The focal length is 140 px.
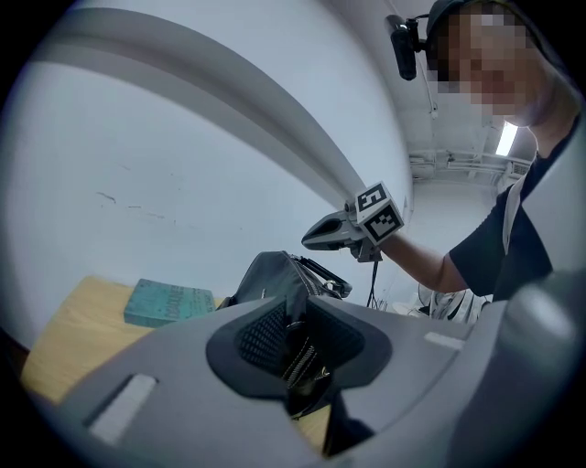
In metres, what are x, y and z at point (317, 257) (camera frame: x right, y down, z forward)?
(0.131, 0.147, 0.785)

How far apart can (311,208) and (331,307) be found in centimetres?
62.0

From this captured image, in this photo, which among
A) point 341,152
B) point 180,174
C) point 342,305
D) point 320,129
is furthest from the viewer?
point 341,152

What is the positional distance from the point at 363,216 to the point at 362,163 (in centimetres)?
65.7

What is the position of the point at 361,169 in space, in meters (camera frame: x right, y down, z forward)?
(0.368, -0.346, 0.686)

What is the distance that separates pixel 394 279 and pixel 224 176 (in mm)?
2989

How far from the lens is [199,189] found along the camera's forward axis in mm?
362

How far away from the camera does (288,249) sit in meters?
0.64

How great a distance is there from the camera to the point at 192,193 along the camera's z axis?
35.3 centimetres

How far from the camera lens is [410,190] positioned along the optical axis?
2.12m

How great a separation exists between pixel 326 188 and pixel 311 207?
0.484ft

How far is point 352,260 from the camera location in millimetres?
1115

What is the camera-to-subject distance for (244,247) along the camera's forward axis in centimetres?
49.7

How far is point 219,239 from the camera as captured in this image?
0.43 m

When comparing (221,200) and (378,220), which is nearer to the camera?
(378,220)

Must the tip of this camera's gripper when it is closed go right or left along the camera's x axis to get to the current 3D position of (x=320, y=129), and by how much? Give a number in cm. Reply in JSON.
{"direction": "right", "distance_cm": 8.9}

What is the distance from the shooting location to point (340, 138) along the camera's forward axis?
523 mm

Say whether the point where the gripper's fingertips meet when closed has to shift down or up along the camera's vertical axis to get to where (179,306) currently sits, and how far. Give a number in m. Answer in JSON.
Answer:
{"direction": "down", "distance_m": 0.147}

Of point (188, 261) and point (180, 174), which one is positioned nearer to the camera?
point (180, 174)

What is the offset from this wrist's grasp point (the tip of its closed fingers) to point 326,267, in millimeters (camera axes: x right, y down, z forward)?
(198, 176, 758)

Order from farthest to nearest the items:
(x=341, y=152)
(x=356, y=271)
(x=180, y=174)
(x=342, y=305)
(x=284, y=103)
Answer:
(x=356, y=271) > (x=341, y=152) > (x=284, y=103) > (x=180, y=174) > (x=342, y=305)

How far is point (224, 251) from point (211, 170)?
0.27 meters

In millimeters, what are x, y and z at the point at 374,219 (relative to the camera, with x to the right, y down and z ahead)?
(124, -19, 197)

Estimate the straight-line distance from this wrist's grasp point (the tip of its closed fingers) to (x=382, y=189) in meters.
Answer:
0.21

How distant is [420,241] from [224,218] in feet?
10.32

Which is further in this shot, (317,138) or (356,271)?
(356,271)

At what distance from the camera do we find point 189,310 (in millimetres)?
288
